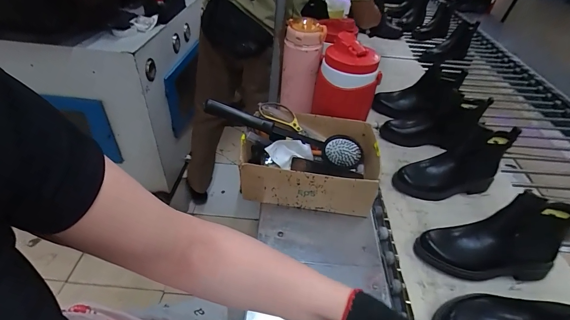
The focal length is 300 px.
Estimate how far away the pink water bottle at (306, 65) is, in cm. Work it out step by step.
Edges: (311, 18), (293, 111)
Real size ≈ 24.2 cm
Size in pixels = sqrt((311 - 293)^2 + (111 - 18)^2) = 95 px
Distance = focal length * real size / size in pixels = 300 * 24.2 / 95 = 76.4 cm
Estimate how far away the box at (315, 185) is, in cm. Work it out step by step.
Edges: (240, 153), (380, 172)
Real size ≈ 30.9 cm
Size in pixels = sqrt((380 - 240)^2 + (172 - 153)^2) = 141 px
Distance = focal length * real size / size in pixels = 300 * 30.9 / 141 = 65.7 cm
